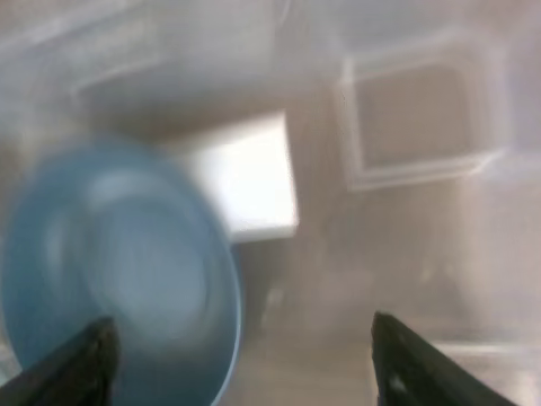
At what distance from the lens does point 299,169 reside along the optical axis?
0.242 metres

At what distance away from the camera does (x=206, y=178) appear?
0.259 meters

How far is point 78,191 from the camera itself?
0.831 feet

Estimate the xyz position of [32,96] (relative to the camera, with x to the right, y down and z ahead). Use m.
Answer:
(-0.212, -0.095, 0.304)

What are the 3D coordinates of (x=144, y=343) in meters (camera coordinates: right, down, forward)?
(-0.091, 0.101, 0.256)

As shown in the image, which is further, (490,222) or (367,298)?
(367,298)

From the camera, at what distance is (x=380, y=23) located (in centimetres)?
22.5

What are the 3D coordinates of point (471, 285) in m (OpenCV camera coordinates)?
(0.114, 0.047, 0.219)

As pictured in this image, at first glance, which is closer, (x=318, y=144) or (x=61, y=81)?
(x=318, y=144)

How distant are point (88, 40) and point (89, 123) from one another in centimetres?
6.8

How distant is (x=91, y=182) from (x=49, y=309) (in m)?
0.103

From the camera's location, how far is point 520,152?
209mm

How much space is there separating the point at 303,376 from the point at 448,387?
203 mm

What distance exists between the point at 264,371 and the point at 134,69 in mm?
244

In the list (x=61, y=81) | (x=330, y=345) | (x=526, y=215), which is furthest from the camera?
(x=61, y=81)

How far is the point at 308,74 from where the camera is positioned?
237mm

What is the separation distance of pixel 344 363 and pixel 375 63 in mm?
189

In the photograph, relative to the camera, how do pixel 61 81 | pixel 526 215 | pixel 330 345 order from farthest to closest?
1. pixel 61 81
2. pixel 330 345
3. pixel 526 215

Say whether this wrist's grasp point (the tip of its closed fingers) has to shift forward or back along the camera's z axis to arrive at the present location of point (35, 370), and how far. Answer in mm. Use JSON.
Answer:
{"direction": "back", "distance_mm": 29}

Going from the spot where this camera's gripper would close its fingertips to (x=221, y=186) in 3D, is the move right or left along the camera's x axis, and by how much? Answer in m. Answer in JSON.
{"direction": "left", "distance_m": 0.026}

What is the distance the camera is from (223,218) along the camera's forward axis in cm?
25.7

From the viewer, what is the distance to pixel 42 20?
297 mm

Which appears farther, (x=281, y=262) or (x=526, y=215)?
(x=281, y=262)

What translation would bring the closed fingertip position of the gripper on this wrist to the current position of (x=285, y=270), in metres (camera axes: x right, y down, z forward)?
(0.019, 0.011, 0.154)

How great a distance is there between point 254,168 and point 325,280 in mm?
87

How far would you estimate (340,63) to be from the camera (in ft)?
0.758

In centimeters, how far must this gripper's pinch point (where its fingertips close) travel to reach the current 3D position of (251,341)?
17.5
